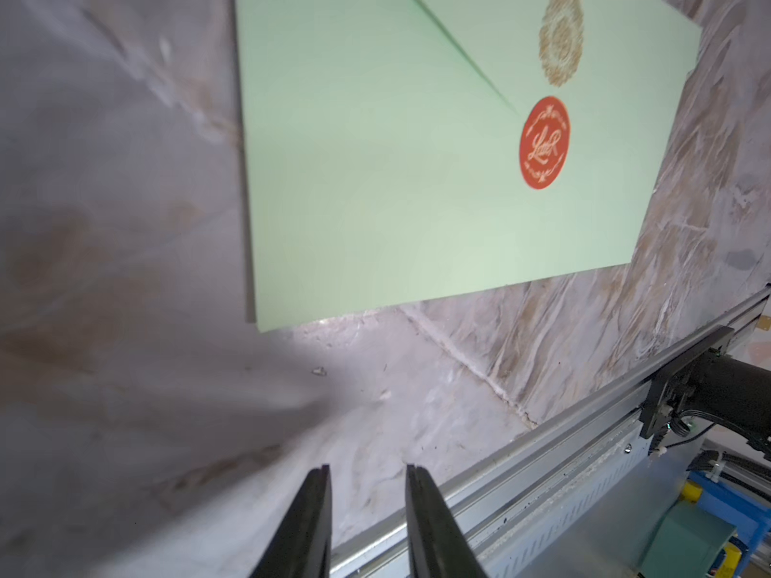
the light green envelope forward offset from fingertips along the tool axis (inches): 1.5
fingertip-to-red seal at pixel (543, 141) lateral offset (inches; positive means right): +2.6
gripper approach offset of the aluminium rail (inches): 4.0
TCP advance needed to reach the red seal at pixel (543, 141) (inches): 3.0
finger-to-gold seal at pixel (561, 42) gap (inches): 6.0
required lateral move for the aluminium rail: right
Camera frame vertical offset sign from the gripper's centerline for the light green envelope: up
